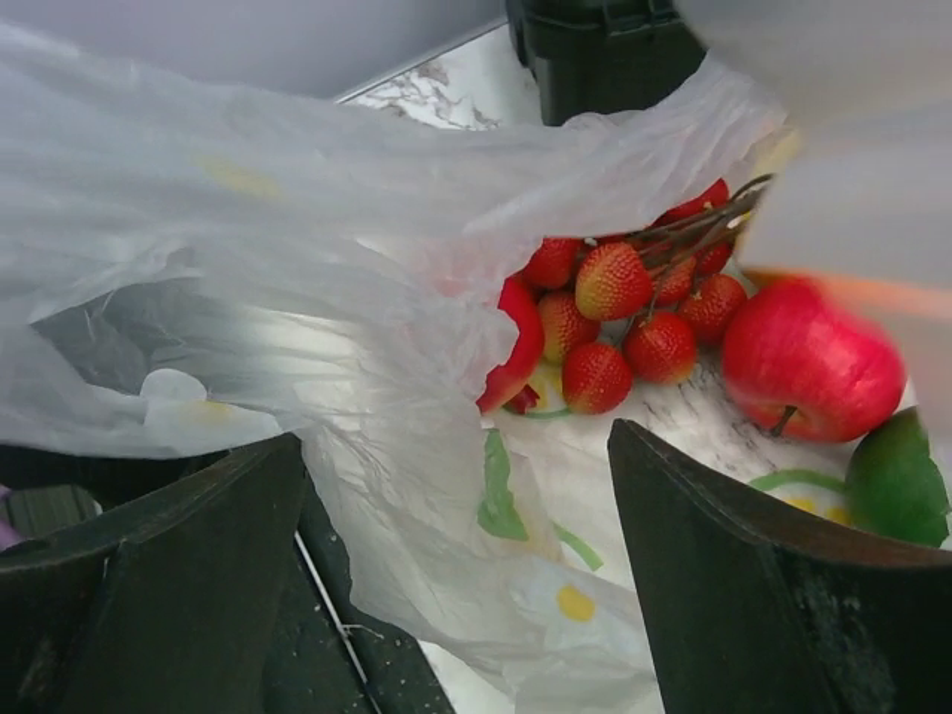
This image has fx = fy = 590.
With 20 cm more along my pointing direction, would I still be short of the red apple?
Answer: no
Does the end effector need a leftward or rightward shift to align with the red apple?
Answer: Right for the red apple.
